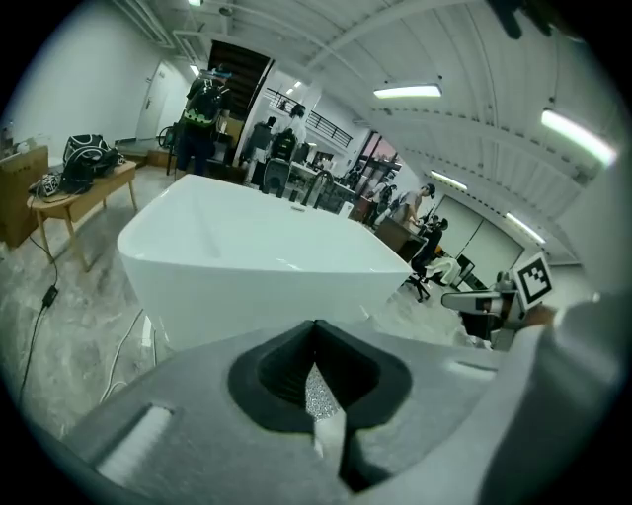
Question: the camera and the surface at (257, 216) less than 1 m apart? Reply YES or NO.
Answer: YES

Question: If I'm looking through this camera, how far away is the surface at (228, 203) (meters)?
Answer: Depth: 0.626 m.

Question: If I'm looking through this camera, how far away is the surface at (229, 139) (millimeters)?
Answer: Looks like 1951 mm.

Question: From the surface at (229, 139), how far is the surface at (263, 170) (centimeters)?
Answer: The distance is about 78.7 cm.

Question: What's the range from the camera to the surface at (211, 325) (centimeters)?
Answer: About 44.8 cm.

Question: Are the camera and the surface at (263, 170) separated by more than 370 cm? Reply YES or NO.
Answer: NO

